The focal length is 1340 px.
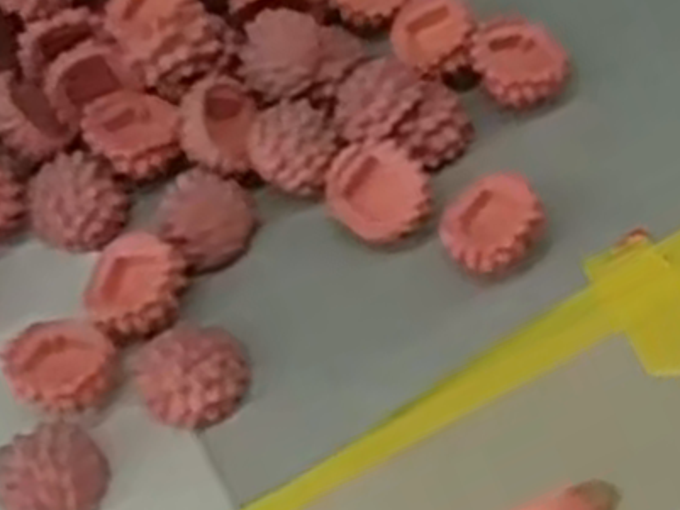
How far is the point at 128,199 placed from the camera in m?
0.287

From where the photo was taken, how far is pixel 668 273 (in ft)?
0.844

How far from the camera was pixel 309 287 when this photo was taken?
0.276 m

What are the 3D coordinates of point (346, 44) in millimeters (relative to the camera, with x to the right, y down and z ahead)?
(2, -44, 289)

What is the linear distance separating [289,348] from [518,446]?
52mm

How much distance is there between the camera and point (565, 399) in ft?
0.815

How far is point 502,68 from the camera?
10.95 inches

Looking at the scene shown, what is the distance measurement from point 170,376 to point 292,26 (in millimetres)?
79

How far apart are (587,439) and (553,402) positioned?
10 mm

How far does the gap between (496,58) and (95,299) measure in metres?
0.094

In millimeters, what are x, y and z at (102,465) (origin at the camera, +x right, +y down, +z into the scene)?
(-44, 39, 257)

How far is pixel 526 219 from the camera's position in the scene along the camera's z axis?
10.16 inches

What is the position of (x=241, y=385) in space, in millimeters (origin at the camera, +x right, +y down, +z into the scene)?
(-18, 25, 260)

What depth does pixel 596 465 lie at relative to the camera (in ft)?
0.793

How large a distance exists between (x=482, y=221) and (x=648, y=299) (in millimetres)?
36

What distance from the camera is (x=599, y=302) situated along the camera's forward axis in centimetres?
25.8

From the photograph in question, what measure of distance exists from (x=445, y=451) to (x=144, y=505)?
0.056m

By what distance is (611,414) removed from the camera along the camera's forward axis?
24.5 centimetres
